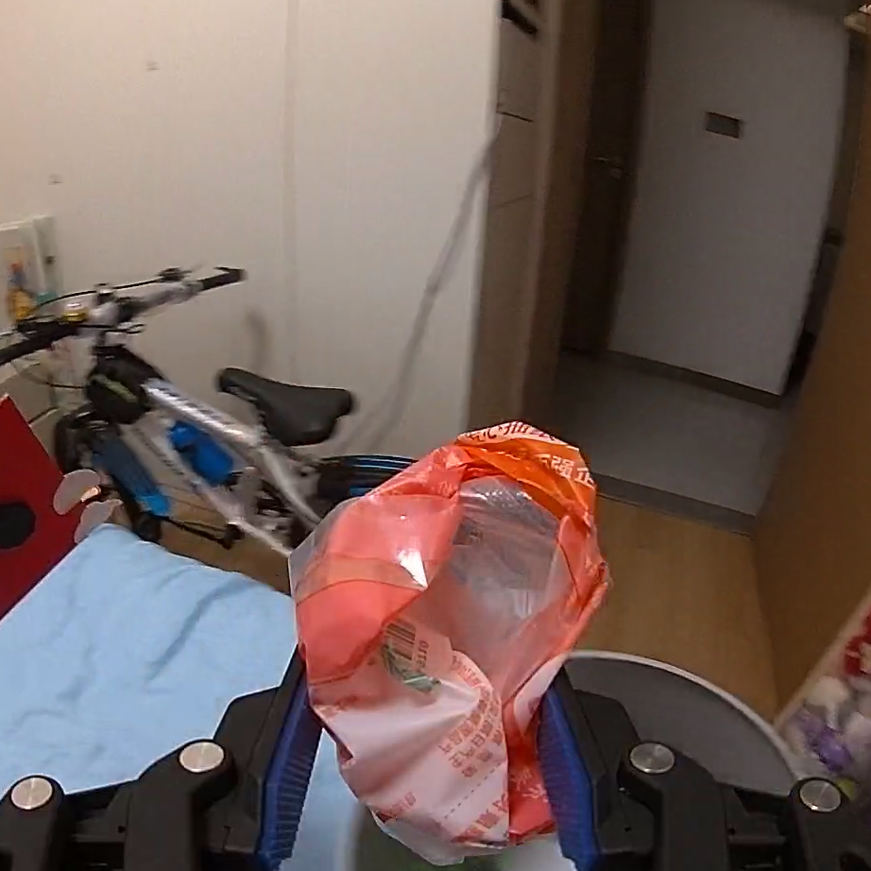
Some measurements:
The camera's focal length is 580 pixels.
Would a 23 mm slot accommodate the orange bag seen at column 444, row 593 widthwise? No.
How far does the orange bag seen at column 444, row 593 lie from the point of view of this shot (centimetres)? 9.9 cm.
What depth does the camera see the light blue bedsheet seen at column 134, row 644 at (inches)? 24.0 in.
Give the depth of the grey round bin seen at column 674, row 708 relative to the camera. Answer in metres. 0.284 m.
